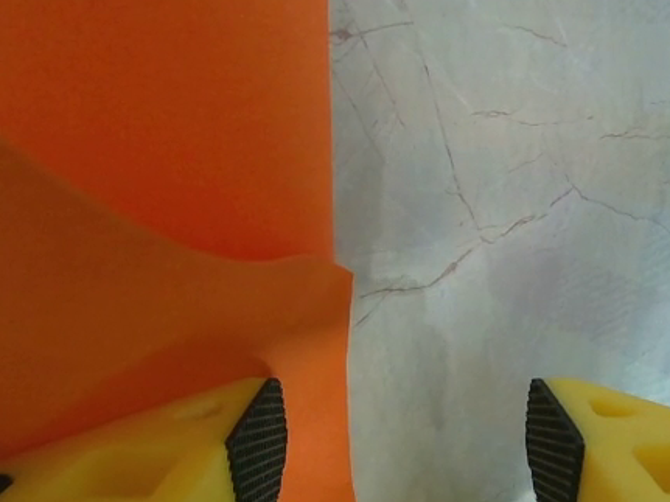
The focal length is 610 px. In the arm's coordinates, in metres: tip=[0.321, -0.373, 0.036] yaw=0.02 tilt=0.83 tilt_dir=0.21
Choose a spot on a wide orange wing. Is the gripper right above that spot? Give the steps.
Wide orange wing: at (114, 114)
Spot straight below the gripper: (332, 365)
Gap right in the image ≈ -0.029 m
Gap up in the image ≈ 0.049 m
Image right, in the arm's axes = (cos(yaw), sin(yaw)) = (cos(0.02), sin(0.02)) = (1.000, 0.020)
Image up, in the arm's axes = (-sin(yaw), cos(yaw)) = (-0.020, 1.000)
Move = gap right × image right + gap up × image up = -0.029 × (1.000, 0.020) + 0.049 × (-0.020, 1.000) = (-0.030, 0.048) m
Goal = tip + move = (0.321, -0.373) + (-0.030, 0.048) = (0.291, -0.325) m
Length of the move = √((-0.030)² + 0.048²) = 0.057 m
Lined up (within 0.02 m)? 0.057 ≥ 0.02, so no
